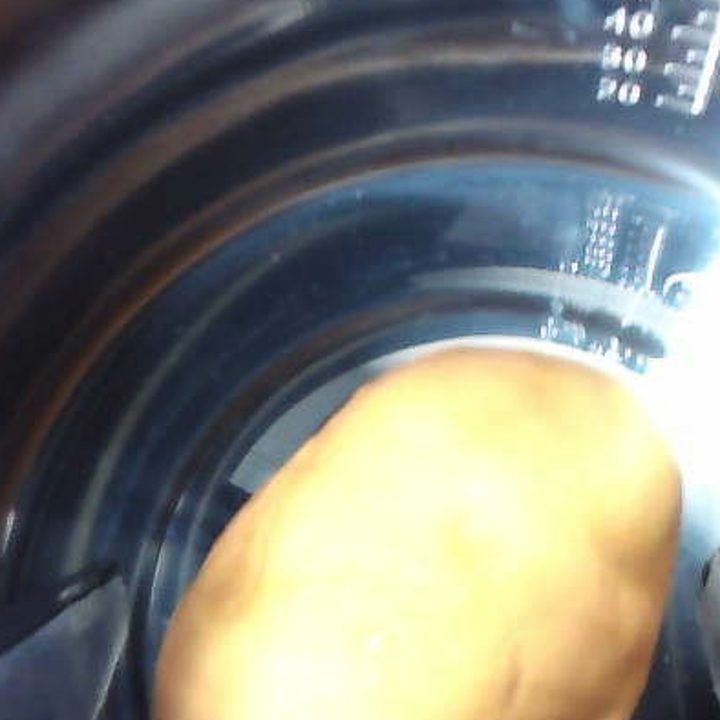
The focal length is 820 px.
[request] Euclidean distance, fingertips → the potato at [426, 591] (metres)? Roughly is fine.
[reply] 0.05m
